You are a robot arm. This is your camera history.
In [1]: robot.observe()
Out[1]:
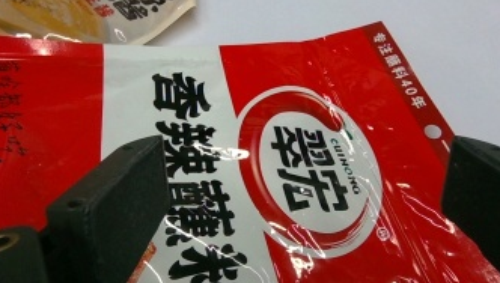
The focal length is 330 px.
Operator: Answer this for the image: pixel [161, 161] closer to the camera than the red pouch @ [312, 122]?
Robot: Yes.
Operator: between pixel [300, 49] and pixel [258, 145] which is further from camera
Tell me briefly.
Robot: Pixel [300, 49] is the farther one.
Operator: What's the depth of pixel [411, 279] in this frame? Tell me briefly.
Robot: 0.12 m from the camera.
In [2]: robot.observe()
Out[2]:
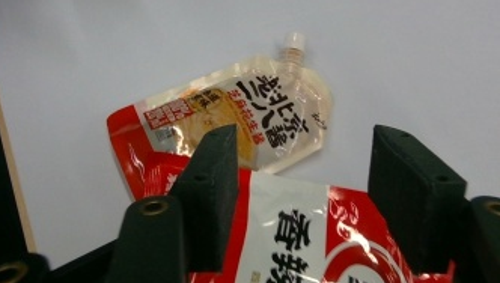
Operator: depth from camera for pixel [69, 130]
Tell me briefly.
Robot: 0.24 m, roughly.
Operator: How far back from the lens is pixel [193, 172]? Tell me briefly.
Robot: Roughly 0.08 m.
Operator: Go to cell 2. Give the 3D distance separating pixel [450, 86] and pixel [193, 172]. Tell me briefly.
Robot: That's roughly 0.29 m.
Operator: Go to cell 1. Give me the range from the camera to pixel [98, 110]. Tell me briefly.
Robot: Close to 0.13 m.
